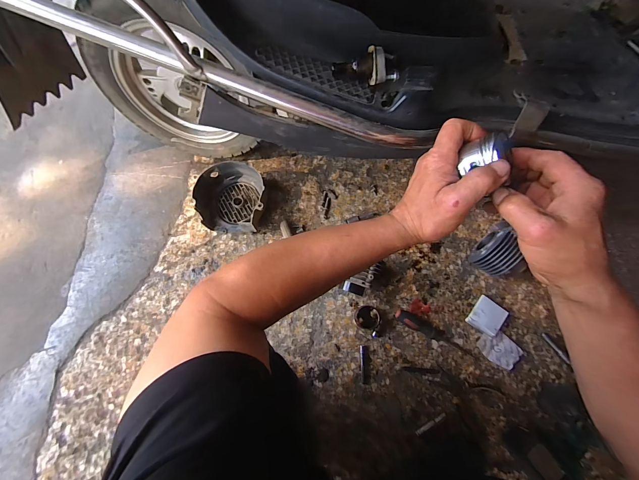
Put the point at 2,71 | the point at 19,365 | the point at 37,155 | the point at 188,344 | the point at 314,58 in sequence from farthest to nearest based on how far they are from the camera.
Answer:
1. the point at 37,155
2. the point at 19,365
3. the point at 2,71
4. the point at 314,58
5. the point at 188,344

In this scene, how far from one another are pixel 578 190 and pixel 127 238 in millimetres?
863

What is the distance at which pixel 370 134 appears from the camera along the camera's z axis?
12.99 inches

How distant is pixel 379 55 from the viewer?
31.5 cm

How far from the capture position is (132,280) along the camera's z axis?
0.70 m

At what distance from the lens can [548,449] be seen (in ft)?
1.74

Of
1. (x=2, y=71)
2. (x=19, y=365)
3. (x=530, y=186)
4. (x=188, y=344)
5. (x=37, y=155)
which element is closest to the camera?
(x=188, y=344)

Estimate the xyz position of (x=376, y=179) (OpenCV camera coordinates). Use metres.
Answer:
(0.151, -0.161, 0.751)

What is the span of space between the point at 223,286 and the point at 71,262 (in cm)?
72.0

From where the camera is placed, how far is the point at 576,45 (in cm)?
47.3

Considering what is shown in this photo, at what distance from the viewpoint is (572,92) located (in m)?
0.44

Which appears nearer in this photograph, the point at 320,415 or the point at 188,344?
the point at 188,344

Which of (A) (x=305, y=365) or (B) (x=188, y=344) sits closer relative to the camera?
(B) (x=188, y=344)

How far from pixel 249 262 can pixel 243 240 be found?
1.525ft

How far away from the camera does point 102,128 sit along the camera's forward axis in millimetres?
841

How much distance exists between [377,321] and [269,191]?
42.1 cm

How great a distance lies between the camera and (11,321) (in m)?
0.70

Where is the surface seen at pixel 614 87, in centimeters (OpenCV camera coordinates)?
(46.4, -23.9, 44.7)

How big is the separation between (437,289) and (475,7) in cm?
52.8

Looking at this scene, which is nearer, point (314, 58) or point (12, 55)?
point (314, 58)

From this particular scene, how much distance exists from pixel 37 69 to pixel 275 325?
76.4cm

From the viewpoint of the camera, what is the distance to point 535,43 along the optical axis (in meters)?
0.49

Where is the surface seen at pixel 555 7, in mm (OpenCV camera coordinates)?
(451, -443, 542)
